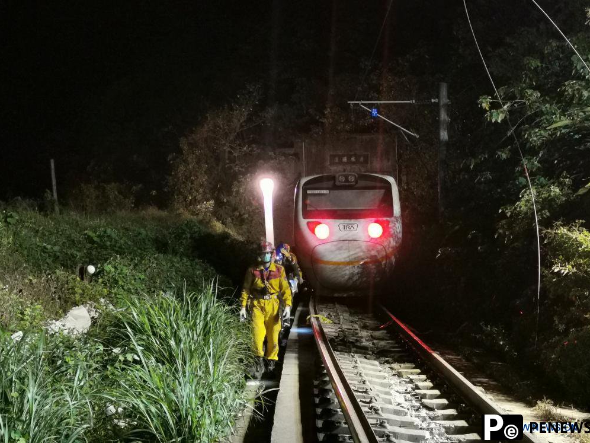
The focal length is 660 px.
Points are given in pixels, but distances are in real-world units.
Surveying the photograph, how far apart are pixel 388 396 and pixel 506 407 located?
4.34ft

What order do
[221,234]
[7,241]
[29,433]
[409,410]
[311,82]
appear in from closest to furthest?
[29,433], [409,410], [7,241], [221,234], [311,82]

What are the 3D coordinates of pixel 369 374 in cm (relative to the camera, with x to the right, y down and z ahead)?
(99, 202, 876)

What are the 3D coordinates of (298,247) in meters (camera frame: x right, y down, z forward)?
(0.07, 0.58, 15.09)

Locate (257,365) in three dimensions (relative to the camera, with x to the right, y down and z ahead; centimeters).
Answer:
(-53, 203, 934)

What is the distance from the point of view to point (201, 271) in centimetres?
1612

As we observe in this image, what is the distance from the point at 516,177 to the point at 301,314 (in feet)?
18.2

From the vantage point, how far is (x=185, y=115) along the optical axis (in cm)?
3604

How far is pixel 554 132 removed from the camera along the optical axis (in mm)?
13211

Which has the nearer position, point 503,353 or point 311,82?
point 503,353

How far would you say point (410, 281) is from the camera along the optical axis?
61.9 ft

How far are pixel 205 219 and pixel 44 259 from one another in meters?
17.3

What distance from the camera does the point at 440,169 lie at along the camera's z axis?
61.5 feet

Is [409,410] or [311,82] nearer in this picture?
[409,410]

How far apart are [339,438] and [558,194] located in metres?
7.48

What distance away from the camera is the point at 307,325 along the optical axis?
1313cm

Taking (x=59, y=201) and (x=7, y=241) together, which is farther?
(x=59, y=201)

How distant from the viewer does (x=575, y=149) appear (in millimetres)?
12477

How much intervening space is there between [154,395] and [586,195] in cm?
821

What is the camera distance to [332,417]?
703 cm

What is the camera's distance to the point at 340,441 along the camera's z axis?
629cm

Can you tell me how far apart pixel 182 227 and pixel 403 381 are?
1371 centimetres

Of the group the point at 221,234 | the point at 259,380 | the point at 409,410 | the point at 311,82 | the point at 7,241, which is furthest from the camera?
the point at 311,82
